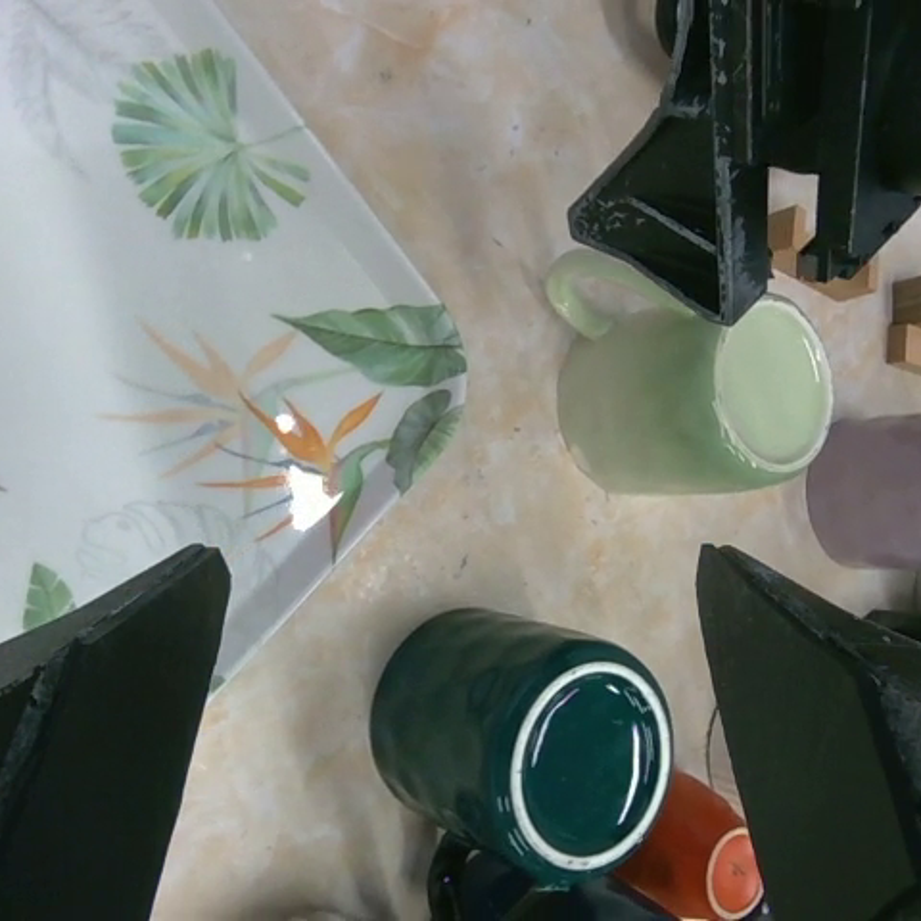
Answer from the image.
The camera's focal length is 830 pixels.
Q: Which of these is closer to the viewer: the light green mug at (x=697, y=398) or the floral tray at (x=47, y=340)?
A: The floral tray.
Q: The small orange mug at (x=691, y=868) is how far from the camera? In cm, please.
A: 35.0 cm.
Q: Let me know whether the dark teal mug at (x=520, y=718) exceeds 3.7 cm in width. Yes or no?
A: Yes.
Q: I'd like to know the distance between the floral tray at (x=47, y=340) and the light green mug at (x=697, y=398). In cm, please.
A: 23.3 cm.
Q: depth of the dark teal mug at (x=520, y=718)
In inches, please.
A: 10.5 in.
